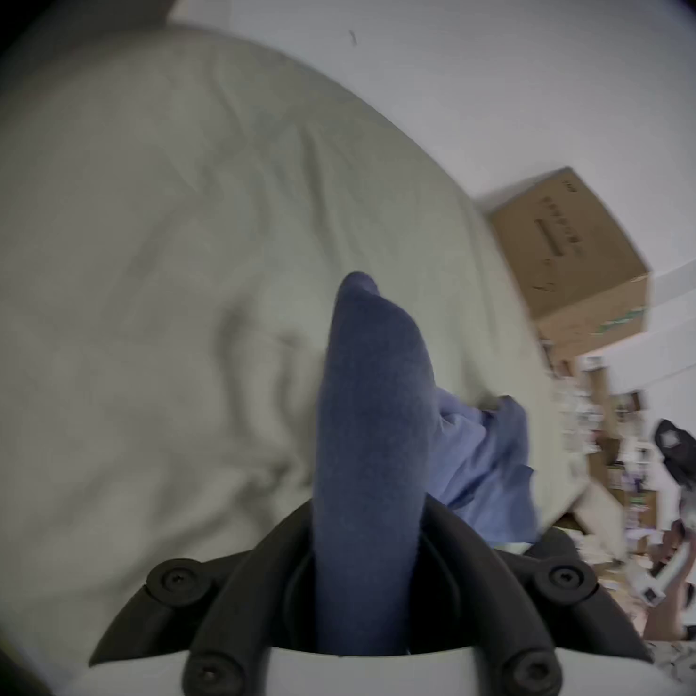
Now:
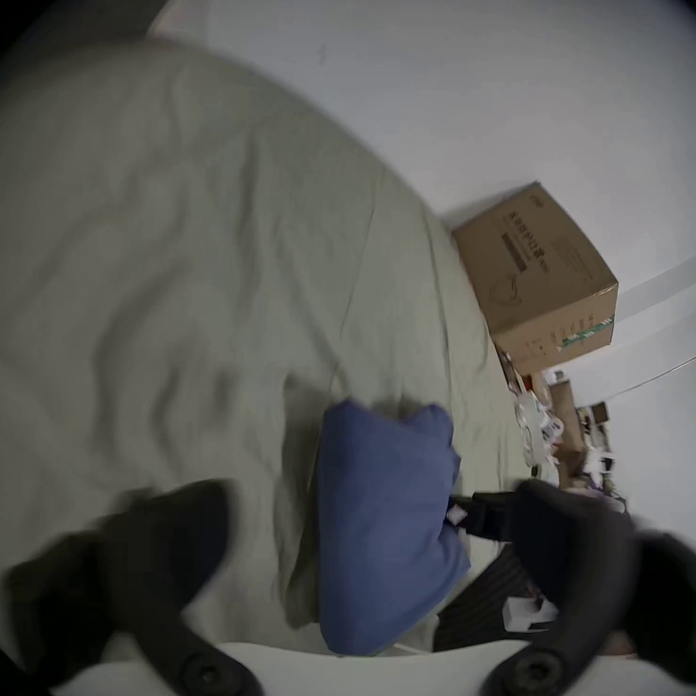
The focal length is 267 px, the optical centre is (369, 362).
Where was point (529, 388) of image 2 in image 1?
[567, 374]
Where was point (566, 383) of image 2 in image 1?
[603, 369]
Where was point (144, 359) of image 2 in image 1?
[253, 347]
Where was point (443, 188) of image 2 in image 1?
[476, 174]
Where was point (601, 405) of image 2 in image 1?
[637, 393]
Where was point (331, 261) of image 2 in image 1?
[399, 251]
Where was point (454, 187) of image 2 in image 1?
[487, 173]
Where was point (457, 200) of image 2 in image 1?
[490, 186]
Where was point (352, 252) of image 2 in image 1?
[413, 242]
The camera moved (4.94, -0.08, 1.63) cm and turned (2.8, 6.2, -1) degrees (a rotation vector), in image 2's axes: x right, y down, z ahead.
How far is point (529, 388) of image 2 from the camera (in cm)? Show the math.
In image 1: (567, 374)
Lens distortion: too large to triangulate
Estimated depth: about 117.1 cm
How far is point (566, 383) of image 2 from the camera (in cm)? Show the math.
In image 1: (603, 369)
Lens distortion: too large to triangulate
Estimated depth: about 154.5 cm
